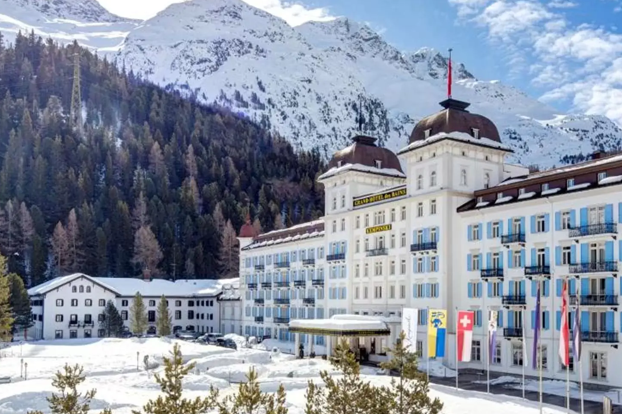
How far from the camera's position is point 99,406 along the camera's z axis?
35.2 meters

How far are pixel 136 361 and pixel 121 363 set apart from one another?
1.45m

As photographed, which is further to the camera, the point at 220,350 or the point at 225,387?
the point at 220,350

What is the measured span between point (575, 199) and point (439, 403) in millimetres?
35236

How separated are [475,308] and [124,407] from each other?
35.2 metres

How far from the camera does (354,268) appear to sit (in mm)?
73000

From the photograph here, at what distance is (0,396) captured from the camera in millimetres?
36748

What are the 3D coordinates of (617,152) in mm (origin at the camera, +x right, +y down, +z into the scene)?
(31832, -5446, 58632)

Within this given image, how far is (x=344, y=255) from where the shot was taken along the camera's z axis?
74.6 meters

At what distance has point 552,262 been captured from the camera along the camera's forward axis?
49.3 metres

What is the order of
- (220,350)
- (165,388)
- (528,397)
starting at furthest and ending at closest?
(220,350) > (528,397) > (165,388)

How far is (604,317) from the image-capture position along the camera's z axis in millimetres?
44840

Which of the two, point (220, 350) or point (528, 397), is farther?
point (220, 350)

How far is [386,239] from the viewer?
2689 inches

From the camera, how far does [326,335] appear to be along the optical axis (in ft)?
203

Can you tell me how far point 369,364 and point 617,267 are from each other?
88.4 ft

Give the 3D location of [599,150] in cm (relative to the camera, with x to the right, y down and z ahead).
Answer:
(3033, -574, 5968)

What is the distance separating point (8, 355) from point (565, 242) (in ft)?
207

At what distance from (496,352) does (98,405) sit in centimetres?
3657

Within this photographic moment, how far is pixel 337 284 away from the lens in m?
75.5

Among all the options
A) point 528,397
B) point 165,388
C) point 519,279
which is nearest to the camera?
point 165,388

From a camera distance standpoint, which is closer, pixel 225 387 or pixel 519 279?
pixel 225 387

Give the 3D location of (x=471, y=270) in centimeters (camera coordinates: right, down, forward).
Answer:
(1658, 663, 5770)
